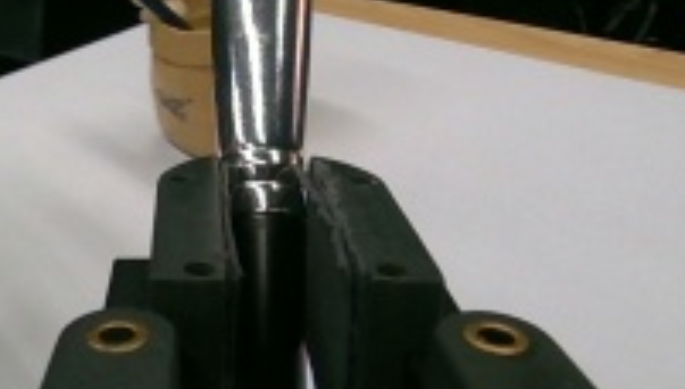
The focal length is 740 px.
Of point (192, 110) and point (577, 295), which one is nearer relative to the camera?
point (577, 295)

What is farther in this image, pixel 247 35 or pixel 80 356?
pixel 247 35

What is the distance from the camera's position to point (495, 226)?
0.334 meters

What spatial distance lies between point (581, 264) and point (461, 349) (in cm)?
25.3

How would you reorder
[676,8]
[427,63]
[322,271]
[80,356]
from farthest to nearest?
[676,8]
[427,63]
[322,271]
[80,356]

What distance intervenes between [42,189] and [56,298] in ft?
0.335

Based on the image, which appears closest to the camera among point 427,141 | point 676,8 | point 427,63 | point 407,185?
point 407,185

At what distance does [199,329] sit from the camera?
7.2 centimetres

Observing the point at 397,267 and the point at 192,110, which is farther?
the point at 192,110

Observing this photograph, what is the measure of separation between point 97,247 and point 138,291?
26.7 cm

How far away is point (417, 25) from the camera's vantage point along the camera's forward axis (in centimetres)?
60.6

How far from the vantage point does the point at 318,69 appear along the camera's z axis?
499mm

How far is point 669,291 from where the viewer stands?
293 millimetres

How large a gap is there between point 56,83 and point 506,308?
1.220 feet

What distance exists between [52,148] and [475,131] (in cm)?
24.2

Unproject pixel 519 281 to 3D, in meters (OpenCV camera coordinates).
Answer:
(0.066, 0.033, 0.302)

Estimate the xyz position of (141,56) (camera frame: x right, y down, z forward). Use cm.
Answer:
(-15.3, -10.6, 54.9)

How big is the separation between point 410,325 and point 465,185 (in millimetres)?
292

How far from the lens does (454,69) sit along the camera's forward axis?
48.2 centimetres

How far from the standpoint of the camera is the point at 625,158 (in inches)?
14.87

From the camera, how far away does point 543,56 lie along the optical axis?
538 mm

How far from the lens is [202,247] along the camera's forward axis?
76mm

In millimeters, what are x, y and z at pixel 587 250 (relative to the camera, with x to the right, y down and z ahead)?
(94, 22, 316)
